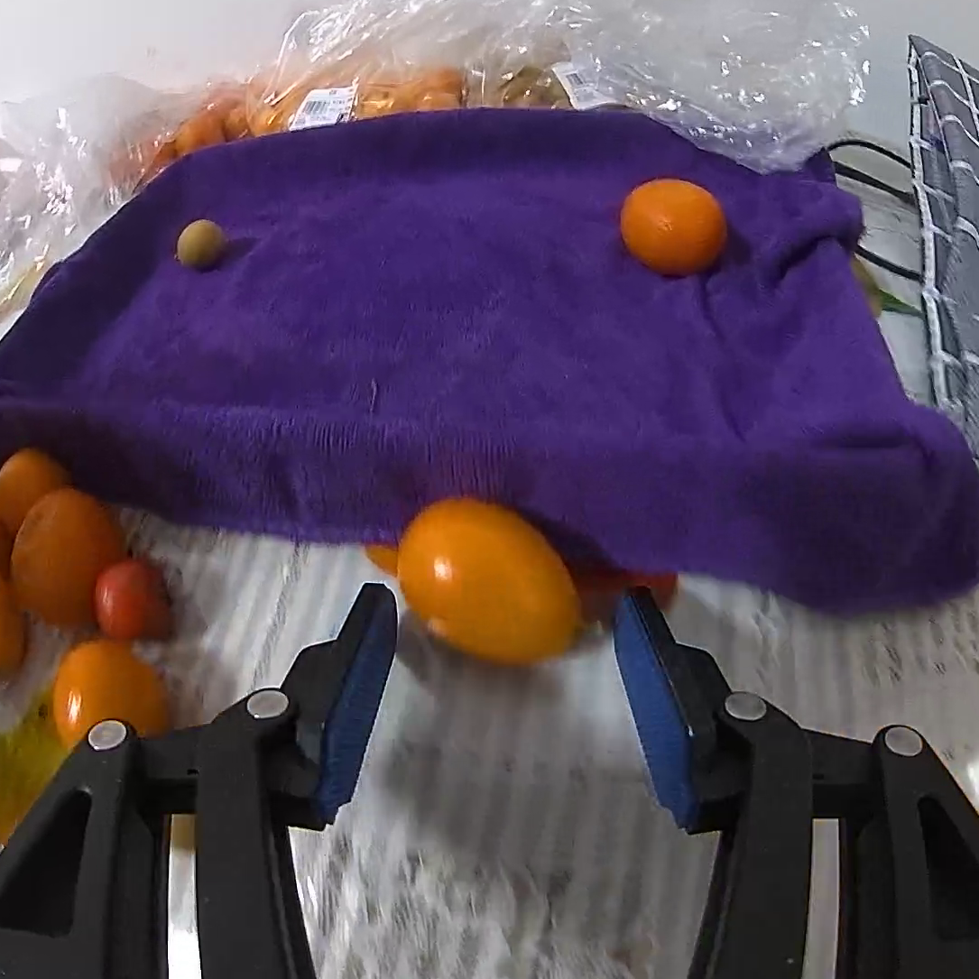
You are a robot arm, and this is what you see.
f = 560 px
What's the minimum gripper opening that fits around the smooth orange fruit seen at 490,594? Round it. 4 cm.
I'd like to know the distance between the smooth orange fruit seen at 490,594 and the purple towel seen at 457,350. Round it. 9 cm.
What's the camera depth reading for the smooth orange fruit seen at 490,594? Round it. 11 cm.
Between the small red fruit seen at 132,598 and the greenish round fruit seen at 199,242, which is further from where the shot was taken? The greenish round fruit.
